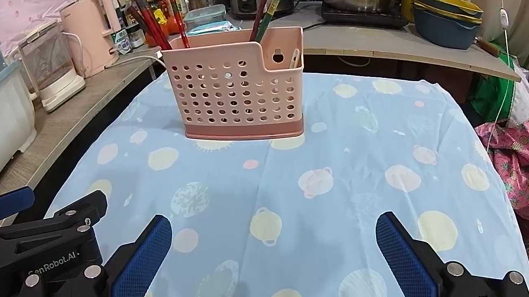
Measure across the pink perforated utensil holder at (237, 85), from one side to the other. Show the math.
True span: about 15.7 cm
Edge pixels: (231, 32), (239, 140)
Span in the image = sqrt((239 - 231)^2 + (140 - 32)^2) = 108 px
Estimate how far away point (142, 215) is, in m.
0.275
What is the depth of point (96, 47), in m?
0.554
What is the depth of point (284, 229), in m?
0.253
